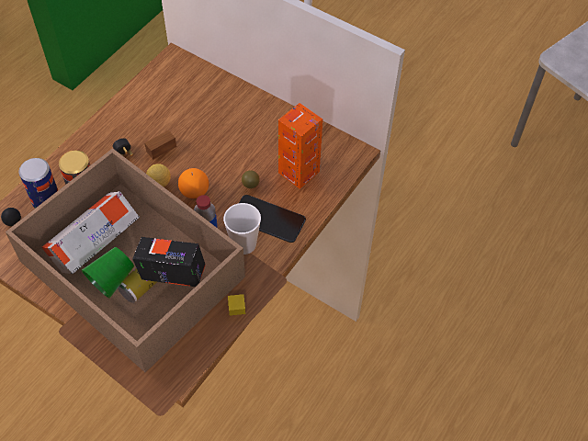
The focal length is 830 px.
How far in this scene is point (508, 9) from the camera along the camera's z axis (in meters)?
3.636

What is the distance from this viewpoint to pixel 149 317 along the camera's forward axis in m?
1.763

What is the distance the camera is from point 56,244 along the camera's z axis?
5.722ft

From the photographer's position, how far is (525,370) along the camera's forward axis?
2.684 m

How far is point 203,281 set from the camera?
5.508ft

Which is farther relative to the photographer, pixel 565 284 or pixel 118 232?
pixel 565 284

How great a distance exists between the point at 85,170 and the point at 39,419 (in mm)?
1085

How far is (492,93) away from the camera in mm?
3358

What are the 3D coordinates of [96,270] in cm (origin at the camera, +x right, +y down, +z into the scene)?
(-40.5, 10.2, 169.8)

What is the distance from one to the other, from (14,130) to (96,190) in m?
1.487

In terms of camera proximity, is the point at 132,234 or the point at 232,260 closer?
the point at 232,260

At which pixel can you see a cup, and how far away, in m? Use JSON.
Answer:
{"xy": [108, 271], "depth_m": 1.703}

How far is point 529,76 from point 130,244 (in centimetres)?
214.3

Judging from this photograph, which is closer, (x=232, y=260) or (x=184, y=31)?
(x=232, y=260)

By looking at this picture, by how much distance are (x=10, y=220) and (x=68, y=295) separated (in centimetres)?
26.9

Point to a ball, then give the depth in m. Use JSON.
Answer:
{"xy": [10, 216], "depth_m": 1.859}

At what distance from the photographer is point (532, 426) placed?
101.53 inches

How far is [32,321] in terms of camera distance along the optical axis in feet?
9.049

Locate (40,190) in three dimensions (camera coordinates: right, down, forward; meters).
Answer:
(-0.562, -0.066, 1.847)
